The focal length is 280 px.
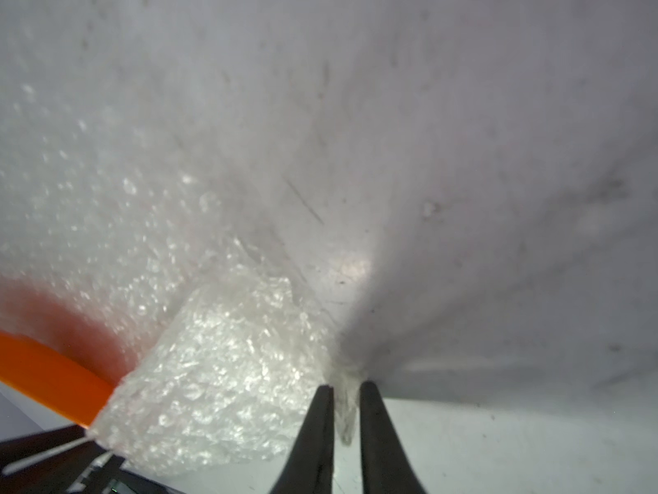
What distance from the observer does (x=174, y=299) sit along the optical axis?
122 mm

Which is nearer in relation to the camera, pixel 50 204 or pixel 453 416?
pixel 453 416

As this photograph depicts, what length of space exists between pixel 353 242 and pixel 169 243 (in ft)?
0.23

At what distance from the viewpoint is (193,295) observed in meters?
0.11

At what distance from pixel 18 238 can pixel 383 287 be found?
196 mm

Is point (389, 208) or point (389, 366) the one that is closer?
point (389, 208)

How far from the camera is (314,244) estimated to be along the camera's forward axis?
77mm

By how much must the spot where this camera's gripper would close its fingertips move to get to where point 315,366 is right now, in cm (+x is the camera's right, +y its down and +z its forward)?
(-1.1, -0.8, 0.8)

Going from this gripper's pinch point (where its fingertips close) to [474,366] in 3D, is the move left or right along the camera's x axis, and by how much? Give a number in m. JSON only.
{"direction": "right", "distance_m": 0.035}

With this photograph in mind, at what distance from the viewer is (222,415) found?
0.13 meters

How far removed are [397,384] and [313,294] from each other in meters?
0.04

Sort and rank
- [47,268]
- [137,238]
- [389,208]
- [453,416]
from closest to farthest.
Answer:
1. [389,208]
2. [453,416]
3. [137,238]
4. [47,268]

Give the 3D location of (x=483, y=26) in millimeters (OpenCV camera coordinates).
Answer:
(25, -33, 42)

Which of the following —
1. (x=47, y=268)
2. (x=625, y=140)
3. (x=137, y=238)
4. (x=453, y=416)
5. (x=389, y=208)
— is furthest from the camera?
(x=47, y=268)

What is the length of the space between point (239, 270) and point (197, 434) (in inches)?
3.82

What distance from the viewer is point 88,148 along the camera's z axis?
0.10m

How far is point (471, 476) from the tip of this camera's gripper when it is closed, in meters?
0.06

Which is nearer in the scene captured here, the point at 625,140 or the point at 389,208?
the point at 625,140

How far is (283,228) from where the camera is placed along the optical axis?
7.9cm

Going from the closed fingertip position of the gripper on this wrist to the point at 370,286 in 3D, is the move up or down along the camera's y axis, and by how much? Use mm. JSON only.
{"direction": "up", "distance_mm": 39}

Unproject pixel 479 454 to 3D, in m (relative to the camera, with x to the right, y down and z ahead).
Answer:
(0.052, 0.067, 0.094)

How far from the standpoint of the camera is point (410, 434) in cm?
10.4

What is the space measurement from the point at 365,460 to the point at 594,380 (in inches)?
2.33

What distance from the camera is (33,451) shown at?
6.90 inches

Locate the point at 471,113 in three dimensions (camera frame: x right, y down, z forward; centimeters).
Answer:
(2.6, -2.2, 4.8)

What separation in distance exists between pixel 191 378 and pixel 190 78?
0.11 metres

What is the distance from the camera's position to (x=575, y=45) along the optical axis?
0.04m
